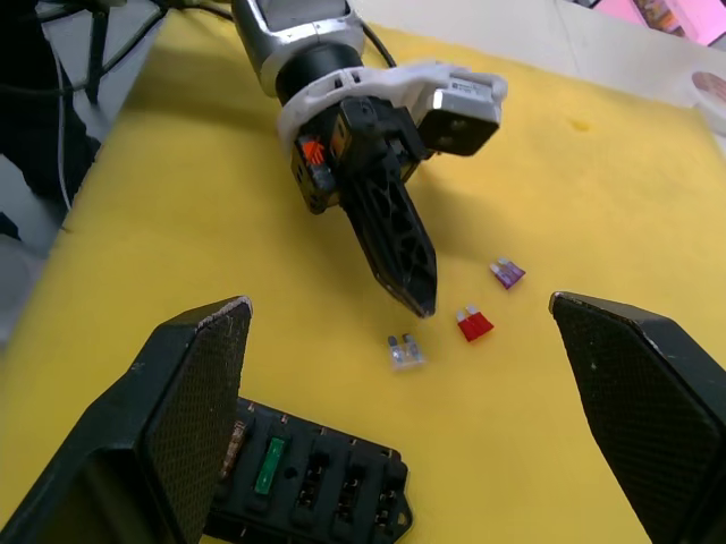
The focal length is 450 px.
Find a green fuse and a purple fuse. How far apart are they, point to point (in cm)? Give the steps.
Green fuse: pixel (276, 448), depth ≈ 16.7 cm
Purple fuse: pixel (507, 272), depth ≈ 28.3 cm
Gap in the image plane ≈ 13.9 cm
Depth gap = 28.3 - 16.7 = 11.6 cm
Straight-line distance = √(gap in the image plane² + depth gap²) = √(13.9² + 11.6²) = 18.1 cm
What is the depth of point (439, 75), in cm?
21.5
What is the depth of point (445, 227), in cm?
28.9
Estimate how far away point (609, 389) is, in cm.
8.1
